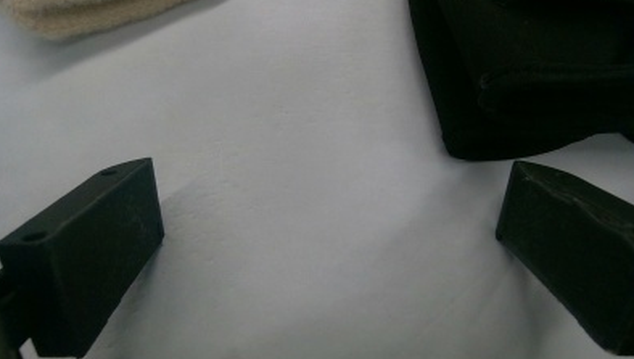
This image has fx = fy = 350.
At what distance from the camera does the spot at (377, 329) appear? 9 centimeters or so.
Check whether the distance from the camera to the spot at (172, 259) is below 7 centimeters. No
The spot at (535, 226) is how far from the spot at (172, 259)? 9 centimeters or so.
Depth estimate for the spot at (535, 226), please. Somewhere near 8 centimeters.
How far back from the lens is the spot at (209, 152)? Maybe 11 centimeters.
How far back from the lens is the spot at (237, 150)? That's 11 centimeters.
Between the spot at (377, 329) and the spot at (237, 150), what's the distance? My estimate is 6 centimeters.
